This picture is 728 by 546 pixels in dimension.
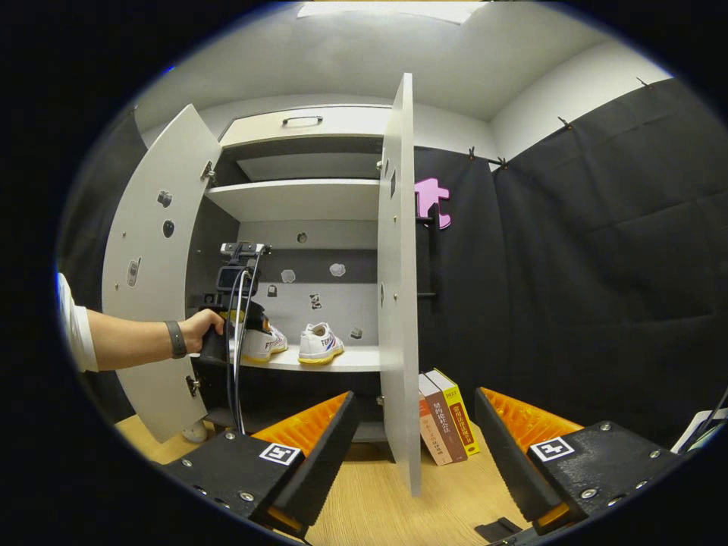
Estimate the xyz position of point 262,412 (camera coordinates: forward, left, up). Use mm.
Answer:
(522, 304, -417)

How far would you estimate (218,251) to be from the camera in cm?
66.0

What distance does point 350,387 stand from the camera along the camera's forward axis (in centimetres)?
71.3

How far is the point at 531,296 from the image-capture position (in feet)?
2.866

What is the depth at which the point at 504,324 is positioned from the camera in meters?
0.910

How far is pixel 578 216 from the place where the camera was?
0.631 metres

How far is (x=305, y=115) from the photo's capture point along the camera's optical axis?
22.02 inches

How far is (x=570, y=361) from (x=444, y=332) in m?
0.549

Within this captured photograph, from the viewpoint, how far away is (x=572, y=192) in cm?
64.6

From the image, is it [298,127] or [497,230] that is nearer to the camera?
[298,127]

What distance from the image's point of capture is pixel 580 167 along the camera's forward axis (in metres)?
0.586

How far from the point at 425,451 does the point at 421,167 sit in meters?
1.303

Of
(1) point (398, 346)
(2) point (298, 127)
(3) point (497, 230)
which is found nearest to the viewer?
(1) point (398, 346)

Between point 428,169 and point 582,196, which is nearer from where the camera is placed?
point 582,196

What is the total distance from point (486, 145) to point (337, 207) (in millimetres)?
1830

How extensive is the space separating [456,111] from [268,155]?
212.9cm

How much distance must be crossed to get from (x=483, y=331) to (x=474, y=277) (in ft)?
0.890

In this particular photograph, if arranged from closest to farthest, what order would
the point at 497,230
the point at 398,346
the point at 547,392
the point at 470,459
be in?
the point at 398,346 → the point at 470,459 → the point at 547,392 → the point at 497,230

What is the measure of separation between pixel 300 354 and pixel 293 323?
1.064 feet

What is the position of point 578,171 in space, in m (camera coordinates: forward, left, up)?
(0.597, -0.820, 0.487)

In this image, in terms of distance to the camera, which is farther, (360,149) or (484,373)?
(484,373)

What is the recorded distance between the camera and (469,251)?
97.6 cm

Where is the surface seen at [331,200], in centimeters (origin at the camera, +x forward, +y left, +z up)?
(66.0, 10.0, 23.1)
